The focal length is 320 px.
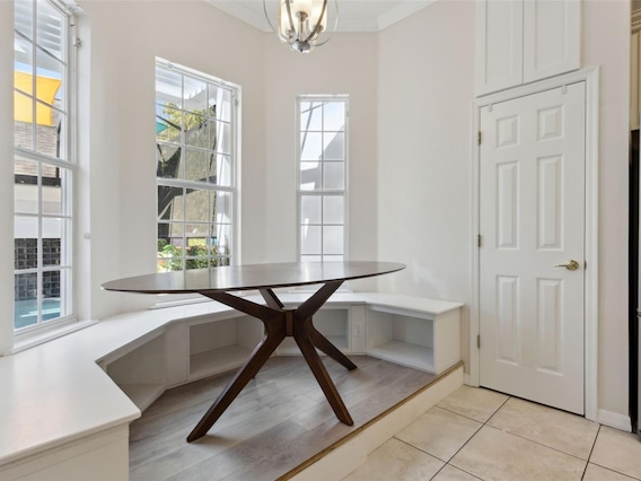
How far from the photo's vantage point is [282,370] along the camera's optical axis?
262 cm

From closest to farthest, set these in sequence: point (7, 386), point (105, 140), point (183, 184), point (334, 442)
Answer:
point (7, 386), point (334, 442), point (105, 140), point (183, 184)

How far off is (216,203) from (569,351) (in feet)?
10.1

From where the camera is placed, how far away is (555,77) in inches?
87.0

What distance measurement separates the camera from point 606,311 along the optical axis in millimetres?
2057

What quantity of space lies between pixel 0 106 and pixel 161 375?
5.92 feet

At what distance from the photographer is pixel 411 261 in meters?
3.06

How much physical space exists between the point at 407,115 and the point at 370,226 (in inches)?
44.0

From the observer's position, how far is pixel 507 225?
96.6 inches

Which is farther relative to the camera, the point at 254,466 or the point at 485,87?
the point at 485,87

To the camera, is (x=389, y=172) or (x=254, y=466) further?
(x=389, y=172)

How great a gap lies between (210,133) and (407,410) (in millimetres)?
2874

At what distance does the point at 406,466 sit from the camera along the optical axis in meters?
1.72

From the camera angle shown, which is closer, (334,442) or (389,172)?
(334,442)

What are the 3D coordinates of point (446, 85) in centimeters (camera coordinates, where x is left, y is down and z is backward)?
(-110, -135, -278)

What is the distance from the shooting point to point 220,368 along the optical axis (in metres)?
2.57

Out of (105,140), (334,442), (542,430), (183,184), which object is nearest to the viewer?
(334,442)

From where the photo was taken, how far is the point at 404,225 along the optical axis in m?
3.09

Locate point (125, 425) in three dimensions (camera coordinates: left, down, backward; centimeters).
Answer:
(67, 64, -113)

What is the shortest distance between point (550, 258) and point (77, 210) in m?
3.33

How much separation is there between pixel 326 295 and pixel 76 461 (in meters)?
1.32

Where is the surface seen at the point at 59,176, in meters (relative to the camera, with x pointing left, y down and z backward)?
(1.72, -0.42, -2.16)

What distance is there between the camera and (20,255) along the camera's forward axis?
1.91 m
